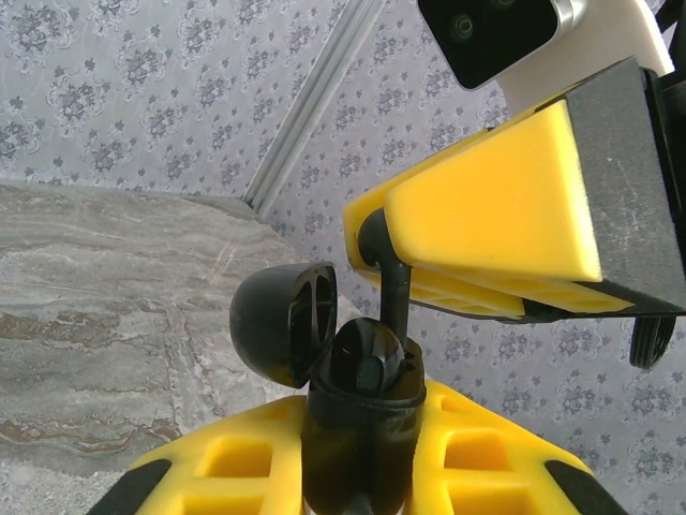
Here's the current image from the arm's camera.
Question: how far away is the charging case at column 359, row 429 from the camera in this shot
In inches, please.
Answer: Approximately 2.5in.

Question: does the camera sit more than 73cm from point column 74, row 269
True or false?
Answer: False.

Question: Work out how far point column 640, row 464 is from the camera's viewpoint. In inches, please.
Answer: Approximately 22.1in.

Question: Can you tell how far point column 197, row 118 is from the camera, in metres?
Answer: Approximately 0.636m.

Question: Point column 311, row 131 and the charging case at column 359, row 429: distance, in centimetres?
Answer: Approximately 77.8cm.

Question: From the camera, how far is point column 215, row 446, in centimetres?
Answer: Approximately 6.5cm.

